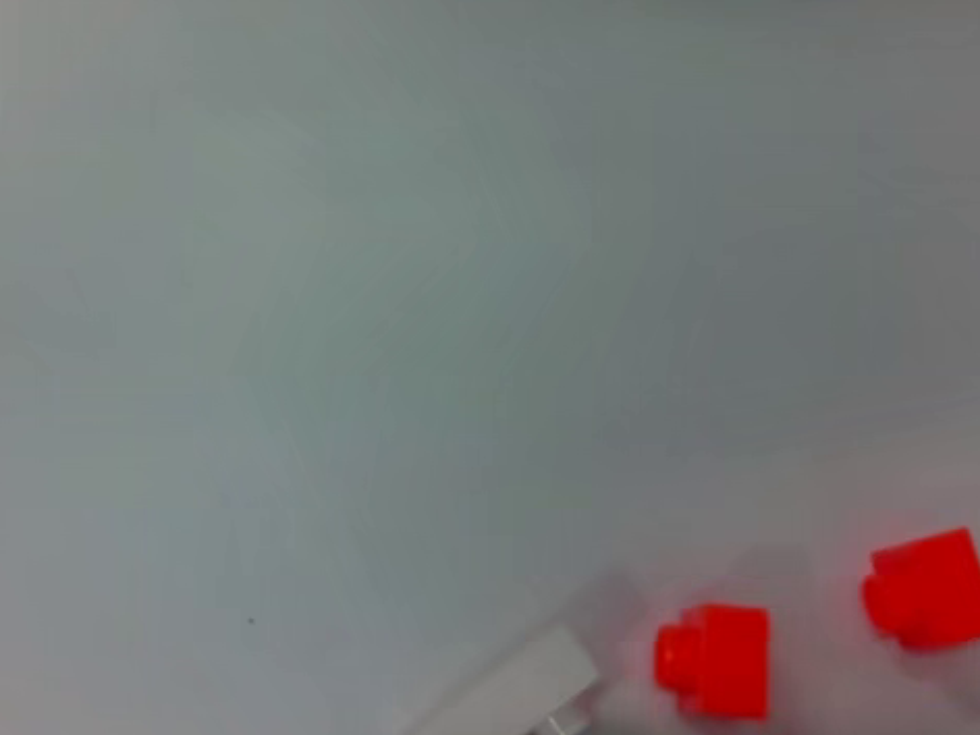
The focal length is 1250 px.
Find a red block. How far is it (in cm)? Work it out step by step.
Location: (711, 655)
Endpoints: (654, 660), (766, 663)
Span in pixels = √((766 - 654)² + (663 - 660)²) = 112 px
Actual span ≈ 1.6 cm
Depth = focal length × actual span / span in pixels = 1250 × 1.6 / 112 = 17.9 cm
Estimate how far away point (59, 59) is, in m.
0.225
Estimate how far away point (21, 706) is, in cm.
19.8
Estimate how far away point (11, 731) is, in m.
0.197
